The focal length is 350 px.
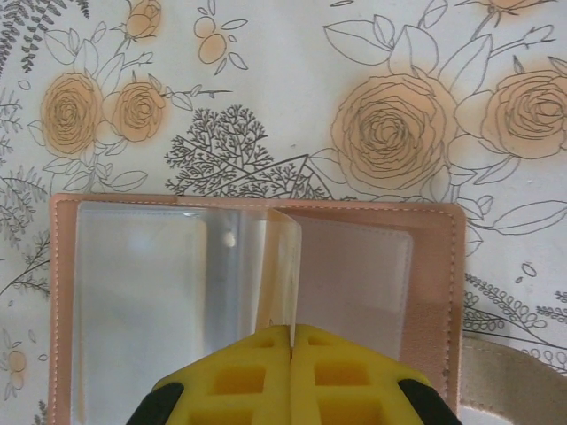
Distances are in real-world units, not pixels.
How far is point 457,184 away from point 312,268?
0.179ft

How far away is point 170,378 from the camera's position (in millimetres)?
66

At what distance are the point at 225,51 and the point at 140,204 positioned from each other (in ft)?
0.231

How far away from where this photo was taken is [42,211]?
170 millimetres

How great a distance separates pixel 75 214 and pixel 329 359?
0.139 metres

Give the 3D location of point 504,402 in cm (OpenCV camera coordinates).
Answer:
(6.5, 5.6, 10.1)

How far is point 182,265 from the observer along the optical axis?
133 mm

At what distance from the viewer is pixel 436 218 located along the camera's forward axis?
11.0cm

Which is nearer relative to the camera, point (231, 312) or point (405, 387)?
point (405, 387)

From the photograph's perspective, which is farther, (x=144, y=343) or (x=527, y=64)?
(x=144, y=343)

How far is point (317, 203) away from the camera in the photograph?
0.123m

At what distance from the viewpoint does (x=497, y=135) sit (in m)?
0.104

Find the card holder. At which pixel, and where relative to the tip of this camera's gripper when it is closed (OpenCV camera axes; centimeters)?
(425,266), offset (4.3, -1.8, 1.6)

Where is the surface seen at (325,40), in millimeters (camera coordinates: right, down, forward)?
(14, -61, 122)

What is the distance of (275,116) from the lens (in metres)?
0.128

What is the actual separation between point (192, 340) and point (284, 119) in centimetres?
9.1

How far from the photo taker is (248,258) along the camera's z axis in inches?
5.11

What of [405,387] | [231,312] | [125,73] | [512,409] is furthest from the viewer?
[125,73]
